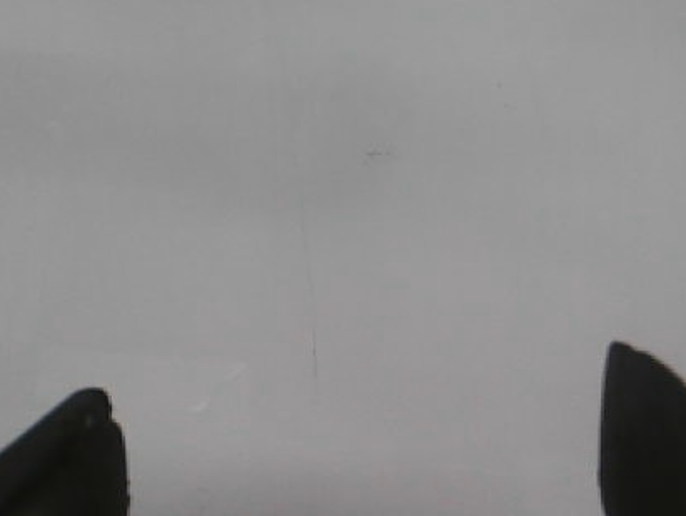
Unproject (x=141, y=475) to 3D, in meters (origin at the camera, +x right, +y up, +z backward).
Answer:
(-0.091, -0.097, -0.379)

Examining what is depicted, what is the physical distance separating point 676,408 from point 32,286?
0.298 m

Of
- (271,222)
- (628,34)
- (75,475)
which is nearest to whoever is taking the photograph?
(75,475)

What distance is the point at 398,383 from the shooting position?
357 millimetres

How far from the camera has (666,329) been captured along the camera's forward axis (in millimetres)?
344

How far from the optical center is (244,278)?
341mm

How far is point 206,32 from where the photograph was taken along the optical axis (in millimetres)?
303

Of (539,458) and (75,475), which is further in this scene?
(539,458)

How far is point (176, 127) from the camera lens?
31.8 centimetres

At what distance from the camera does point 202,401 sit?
1.194 feet

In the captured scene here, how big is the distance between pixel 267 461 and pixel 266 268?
94 mm

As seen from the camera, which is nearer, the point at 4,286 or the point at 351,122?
the point at 351,122

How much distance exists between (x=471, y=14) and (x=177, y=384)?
19.7 cm

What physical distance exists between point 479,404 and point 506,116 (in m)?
0.127

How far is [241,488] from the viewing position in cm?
38.0

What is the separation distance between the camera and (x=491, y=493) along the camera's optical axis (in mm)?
377

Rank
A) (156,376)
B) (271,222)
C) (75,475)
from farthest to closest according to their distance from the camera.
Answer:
(156,376) > (271,222) > (75,475)

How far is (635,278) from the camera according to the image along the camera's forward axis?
33.7 centimetres

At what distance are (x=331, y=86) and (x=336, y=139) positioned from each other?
0.069 feet

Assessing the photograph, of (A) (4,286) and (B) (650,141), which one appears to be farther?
(A) (4,286)

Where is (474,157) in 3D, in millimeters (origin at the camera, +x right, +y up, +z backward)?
(52, 39, -320)

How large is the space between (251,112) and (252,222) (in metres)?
0.045

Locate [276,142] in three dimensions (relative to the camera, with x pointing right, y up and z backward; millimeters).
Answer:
(-26, 45, -319)
